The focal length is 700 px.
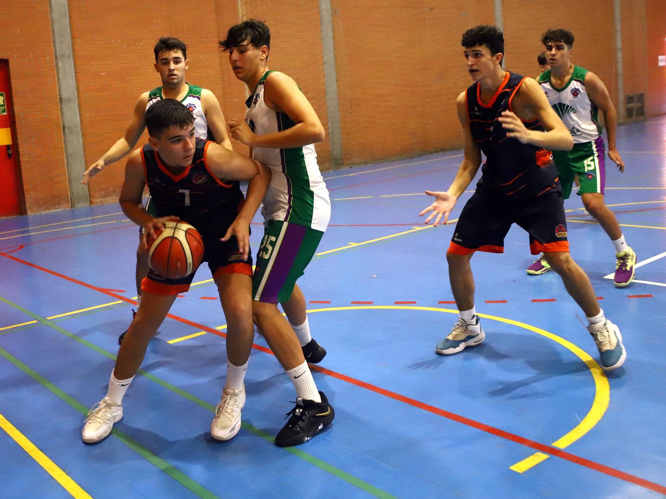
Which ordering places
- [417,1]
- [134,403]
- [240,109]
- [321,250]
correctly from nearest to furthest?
1. [134,403]
2. [321,250]
3. [240,109]
4. [417,1]

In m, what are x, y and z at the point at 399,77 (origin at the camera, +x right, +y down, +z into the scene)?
(1.66, -4.32, 17.61)

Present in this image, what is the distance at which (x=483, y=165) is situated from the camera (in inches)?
169

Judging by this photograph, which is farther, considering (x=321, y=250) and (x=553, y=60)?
(x=321, y=250)

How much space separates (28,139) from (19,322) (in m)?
7.55

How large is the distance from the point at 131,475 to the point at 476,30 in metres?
2.96

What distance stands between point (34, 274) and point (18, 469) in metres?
4.62

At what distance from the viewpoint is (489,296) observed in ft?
18.4

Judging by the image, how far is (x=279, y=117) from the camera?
3.53 metres

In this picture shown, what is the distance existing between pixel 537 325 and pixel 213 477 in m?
2.62

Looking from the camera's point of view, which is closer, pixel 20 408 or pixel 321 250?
pixel 20 408

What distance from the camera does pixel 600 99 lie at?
6210 mm

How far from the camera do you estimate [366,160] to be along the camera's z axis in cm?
1716

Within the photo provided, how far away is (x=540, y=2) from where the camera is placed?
805 inches

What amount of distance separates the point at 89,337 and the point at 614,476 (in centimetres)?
384

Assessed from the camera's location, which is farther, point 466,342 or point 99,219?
point 99,219

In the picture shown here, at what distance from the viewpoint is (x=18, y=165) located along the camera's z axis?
1244 centimetres

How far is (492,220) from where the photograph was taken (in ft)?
14.0

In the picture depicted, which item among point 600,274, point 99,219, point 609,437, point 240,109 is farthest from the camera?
point 240,109

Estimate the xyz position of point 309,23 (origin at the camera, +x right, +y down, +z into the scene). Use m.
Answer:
(-0.53, -5.06, 15.71)

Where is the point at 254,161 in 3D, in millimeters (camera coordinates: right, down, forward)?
(-403, -450, 3610)

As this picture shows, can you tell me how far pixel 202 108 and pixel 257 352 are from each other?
180cm

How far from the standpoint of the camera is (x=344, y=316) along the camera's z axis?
535 centimetres
